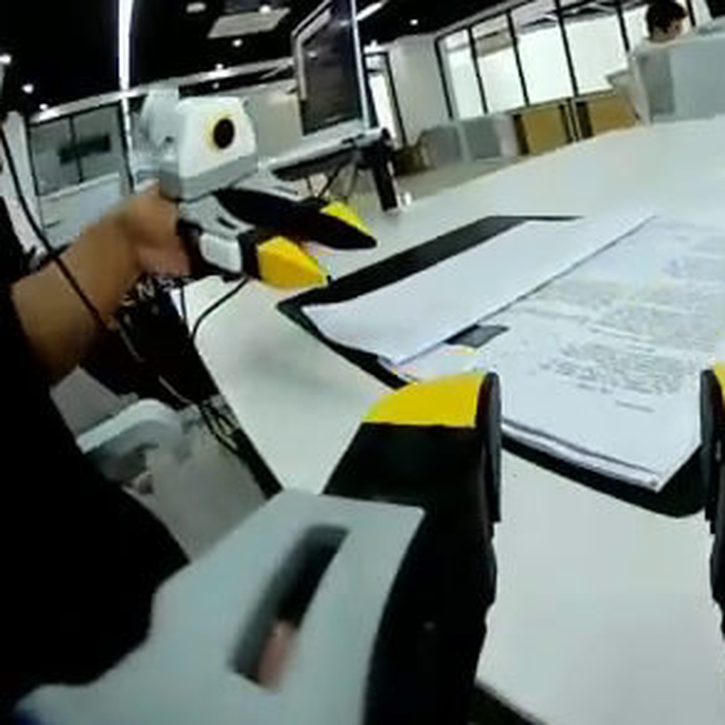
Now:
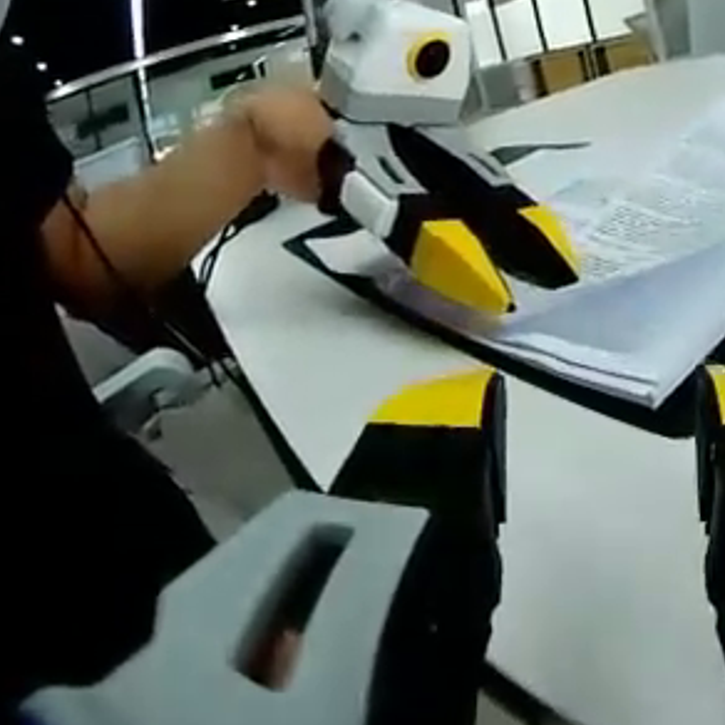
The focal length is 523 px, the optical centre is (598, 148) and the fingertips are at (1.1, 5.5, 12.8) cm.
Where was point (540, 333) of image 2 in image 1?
[541, 417]
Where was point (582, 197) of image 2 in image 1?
[574, 278]
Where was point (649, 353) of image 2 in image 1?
[649, 441]
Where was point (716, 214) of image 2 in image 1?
[708, 298]
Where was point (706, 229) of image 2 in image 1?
[699, 313]
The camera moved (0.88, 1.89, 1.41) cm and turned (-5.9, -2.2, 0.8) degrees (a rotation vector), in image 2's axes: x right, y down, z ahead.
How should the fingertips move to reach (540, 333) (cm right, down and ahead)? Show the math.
Same point in image 1: (541, 417)
Lens distortion: too large to triangulate
Estimated depth ≈ 20.8 cm
Right of the camera ≈ -2.4 cm
Down from the camera ≈ 7.7 cm
Offset = (right, down, depth) − fingertips = (-2.4, 7.7, 20.8) − (1.1, 5.5, 12.8) = (-3.5, 2.2, 8.0) cm
Between the fingers? no
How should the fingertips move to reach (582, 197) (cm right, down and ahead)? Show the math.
Same point in image 1: (574, 278)
Lens distortion: too large to triangulate
Estimated depth ≈ 36.7 cm
Right of the camera = (x − centre x) × depth ÷ focal length = (582 − 598) × 36.7 ÷ 523 = -1.1 cm
Down from the camera = (y − centre y) × depth ÷ focal length = (197 − 148) × 36.7 ÷ 523 = 3.4 cm
Offset = (right, down, depth) − fingertips = (-1.1, 3.4, 36.7) − (1.1, 5.5, 12.8) = (-2.2, -2.1, 23.9) cm
Between the fingers? no
